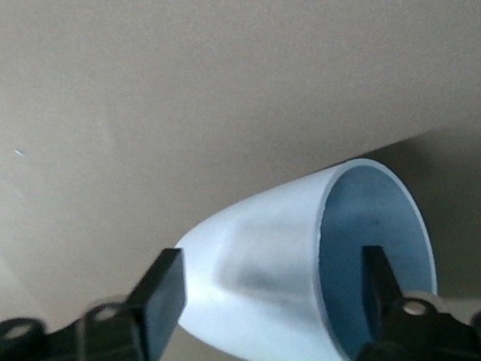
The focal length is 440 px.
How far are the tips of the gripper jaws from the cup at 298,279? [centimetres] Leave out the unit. 3.4
